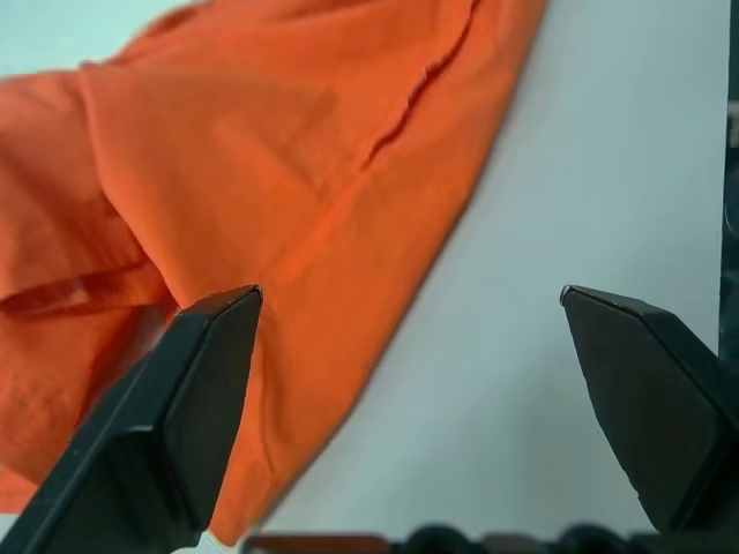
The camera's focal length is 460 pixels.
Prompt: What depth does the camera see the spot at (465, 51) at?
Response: ~21.3 centimetres

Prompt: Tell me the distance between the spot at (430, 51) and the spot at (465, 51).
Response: ~1.8 centimetres

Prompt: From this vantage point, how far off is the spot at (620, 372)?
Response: ~8.1 centimetres

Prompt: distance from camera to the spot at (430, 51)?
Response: ~22.0 centimetres

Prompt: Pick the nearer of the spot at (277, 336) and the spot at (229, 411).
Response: the spot at (229, 411)

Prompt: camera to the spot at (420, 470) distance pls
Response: ~14.8 centimetres

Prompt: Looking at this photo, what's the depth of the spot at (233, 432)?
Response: ~8.3 centimetres

